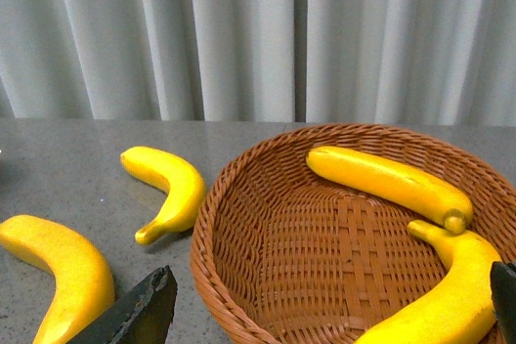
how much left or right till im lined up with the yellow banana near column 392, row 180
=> right 9.1 centimeters
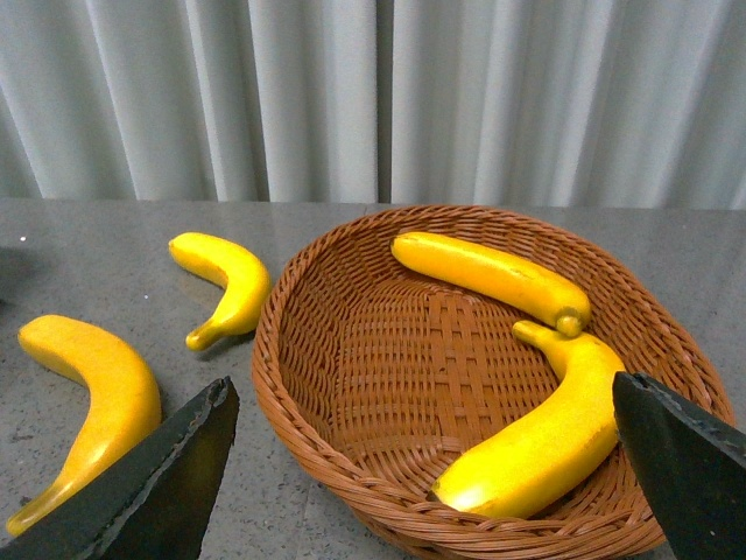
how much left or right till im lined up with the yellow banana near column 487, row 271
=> right 8.5 centimeters
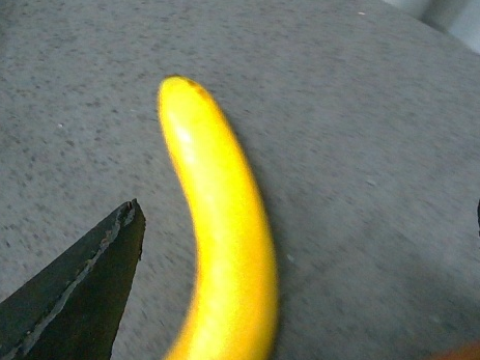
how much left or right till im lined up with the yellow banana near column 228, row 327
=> left 2.3 centimeters
